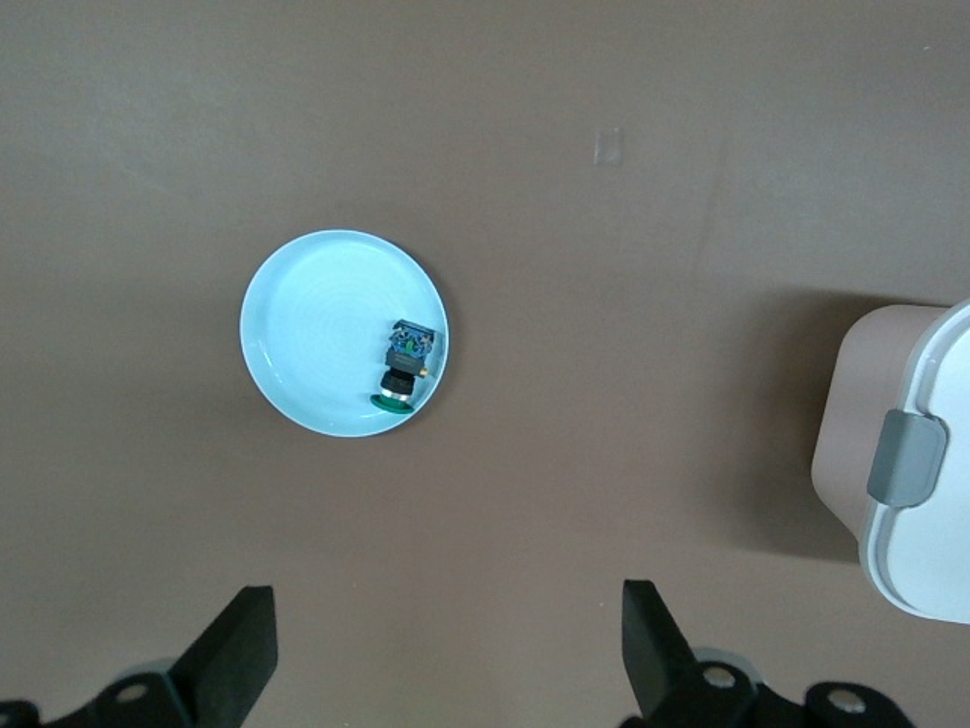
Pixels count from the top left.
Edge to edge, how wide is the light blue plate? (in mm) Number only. 182
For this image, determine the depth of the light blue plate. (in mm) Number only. 520
